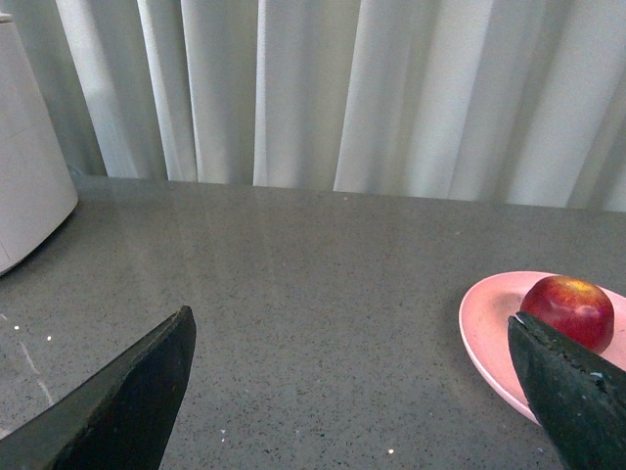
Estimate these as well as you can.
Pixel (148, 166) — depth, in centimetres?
77.6 centimetres
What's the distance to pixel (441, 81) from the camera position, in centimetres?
60.6 centimetres
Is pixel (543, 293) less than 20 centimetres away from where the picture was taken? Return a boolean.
false
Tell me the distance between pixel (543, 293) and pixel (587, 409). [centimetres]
35.6 centimetres
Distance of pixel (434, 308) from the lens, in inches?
18.0 inches
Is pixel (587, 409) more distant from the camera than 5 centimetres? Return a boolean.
true
